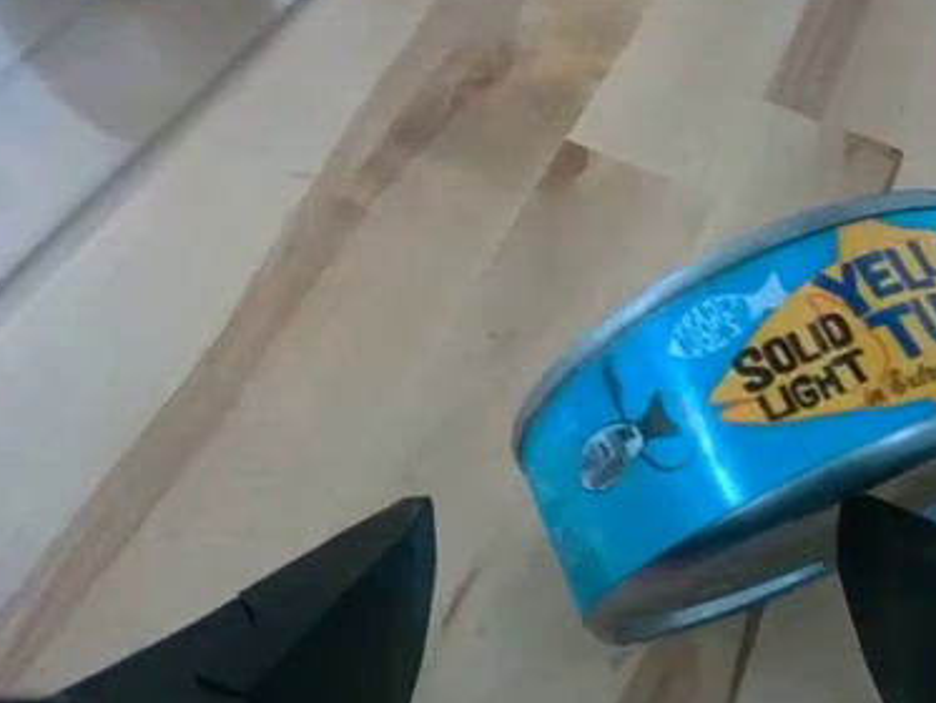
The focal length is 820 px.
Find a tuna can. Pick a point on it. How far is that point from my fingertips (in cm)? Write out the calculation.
Where the fingertips would meet: at (644, 526), depth: about 11.0 cm
Tuna can: at (839, 365), depth: about 9.5 cm
Forward = object depth - fingertip depth = 9.5 - 11.0 = -1.5 cm
Right of the fingertips: about 2.1 cm
Down from the fingertips: about -2.1 cm
Total distance = sqrt(forward^2 + right^2 + down^2) = sqrt((-1.5)^2 + 2.1^2 + (-2.1)^2) = 3.3 cm
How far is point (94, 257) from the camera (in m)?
0.189
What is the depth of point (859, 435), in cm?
9.2
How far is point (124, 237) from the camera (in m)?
0.193
